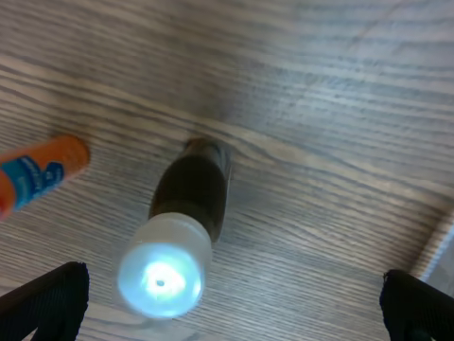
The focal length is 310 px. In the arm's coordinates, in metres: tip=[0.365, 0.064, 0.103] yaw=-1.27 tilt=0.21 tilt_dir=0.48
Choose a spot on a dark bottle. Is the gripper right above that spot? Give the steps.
Dark bottle: at (185, 227)
Spot straight below the gripper: (238, 180)
Error right in the image ≈ -0.016 m
Error up in the image ≈ 0.013 m (measured parallel to the ground, though from here the point appears below the landing spot)
Image right, in the arm's axes = (cos(yaw), sin(yaw)) = (cos(-1.27), sin(-1.27)) = (0.296, -0.955)
Image up, in the arm's axes = (-sin(yaw), cos(yaw)) = (0.955, 0.296)
Move = error right × image right + error up × image up = -0.016 × (0.296, -0.955) + 0.013 × (0.955, 0.296) = (0.008, 0.019) m
Target = tip + move = (0.365, 0.064) + (0.008, 0.019) = (0.373, 0.083) m
Distance to move = √(0.008² + 0.019²) = 0.021 m
Lined up (within 0.02 m)? 0.021 ≥ 0.02, so no
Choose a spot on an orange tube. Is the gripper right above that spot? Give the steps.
Orange tube: at (0, 185)
Spot straight below the gripper: (238, 180)
Error right in the image ≈ -0.100 m
Error up in the image ≈ 0.018 m
Image right, in the arm's axes = (cos(yaw), sin(yaw)) = (cos(-1.27), sin(-1.27)) = (0.296, -0.955)
Image up, in the arm's axes = (-sin(yaw), cos(yaw)) = (0.955, 0.296)
Move = error right × image right + error up × image up = -0.100 × (0.296, -0.955) + 0.018 × (0.955, 0.296) = (-0.012, 0.101) m
Target = tip + move = (0.365, 0.064) + (-0.012, 0.101) = (0.353, 0.165) m
Distance to move = √((-0.012)² + 0.101²) = 0.102 m
Lined up (within 0.02 m)? 0.102 ≥ 0.02, so no
